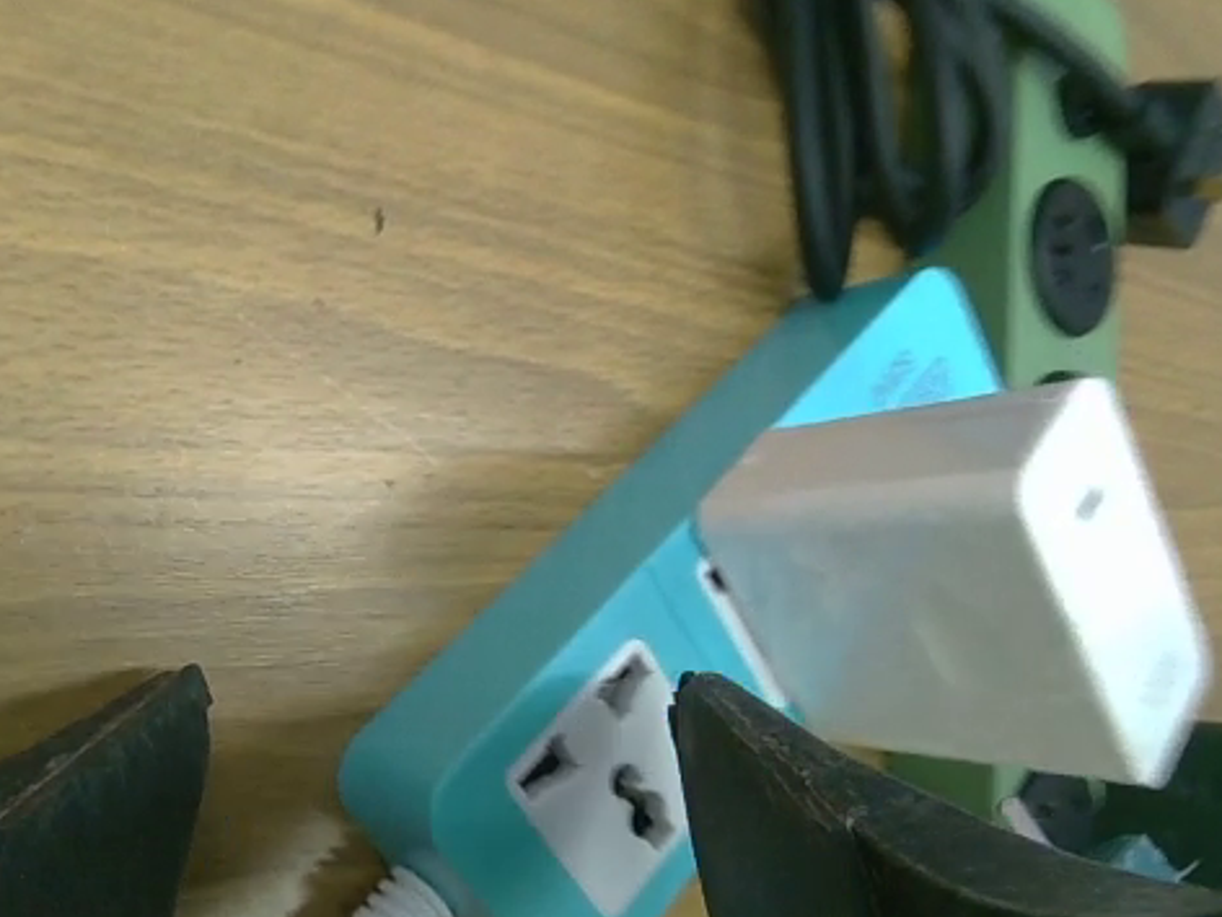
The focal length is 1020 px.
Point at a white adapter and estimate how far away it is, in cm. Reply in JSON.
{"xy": [954, 581], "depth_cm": 13.7}
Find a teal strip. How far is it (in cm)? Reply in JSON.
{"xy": [609, 615], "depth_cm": 16.0}
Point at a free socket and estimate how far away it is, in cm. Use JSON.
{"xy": [596, 781], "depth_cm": 15.9}
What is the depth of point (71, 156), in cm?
14.4
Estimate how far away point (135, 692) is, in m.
0.136
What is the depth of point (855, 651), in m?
0.161
